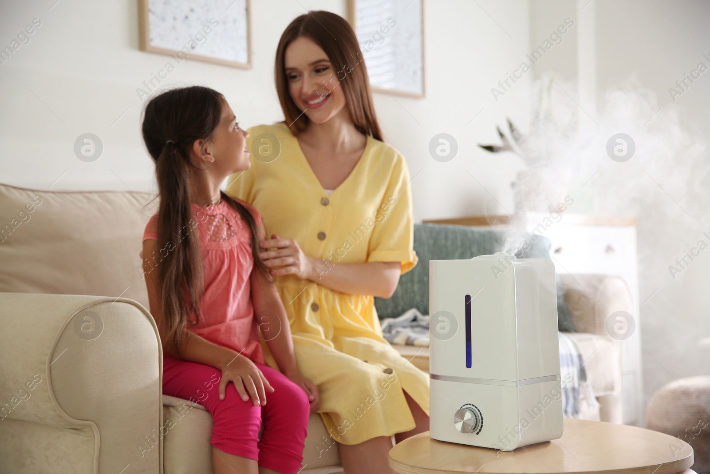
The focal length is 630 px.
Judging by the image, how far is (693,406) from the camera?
1.94 meters

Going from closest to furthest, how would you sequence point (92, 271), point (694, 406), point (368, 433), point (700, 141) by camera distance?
point (368, 433) < point (92, 271) < point (694, 406) < point (700, 141)

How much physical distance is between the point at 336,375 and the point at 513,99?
2466 millimetres

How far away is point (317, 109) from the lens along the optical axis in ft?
5.33

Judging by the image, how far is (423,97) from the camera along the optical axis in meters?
2.94

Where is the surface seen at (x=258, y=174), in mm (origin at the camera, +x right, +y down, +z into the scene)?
(-250, -161, 1630)

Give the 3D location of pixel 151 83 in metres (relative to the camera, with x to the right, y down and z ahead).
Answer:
(-0.65, -0.49, 2.01)

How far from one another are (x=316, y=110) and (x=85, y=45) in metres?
0.78

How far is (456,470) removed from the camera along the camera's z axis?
846mm

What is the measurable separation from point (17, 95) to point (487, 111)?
7.38 feet

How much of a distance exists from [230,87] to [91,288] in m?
0.97

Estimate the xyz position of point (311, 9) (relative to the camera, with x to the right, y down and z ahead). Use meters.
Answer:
(-0.17, -0.89, 2.47)

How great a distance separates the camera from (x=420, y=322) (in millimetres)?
2336

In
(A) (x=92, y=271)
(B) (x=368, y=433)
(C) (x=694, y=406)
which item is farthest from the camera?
(C) (x=694, y=406)

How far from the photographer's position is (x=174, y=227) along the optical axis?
1.29 meters

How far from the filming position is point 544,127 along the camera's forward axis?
314cm

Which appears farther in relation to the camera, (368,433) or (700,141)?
(700,141)

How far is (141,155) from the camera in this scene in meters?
2.01

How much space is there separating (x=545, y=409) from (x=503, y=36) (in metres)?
2.84

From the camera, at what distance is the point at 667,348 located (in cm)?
315

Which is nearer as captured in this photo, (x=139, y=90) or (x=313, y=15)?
(x=313, y=15)

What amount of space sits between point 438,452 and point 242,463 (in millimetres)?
391
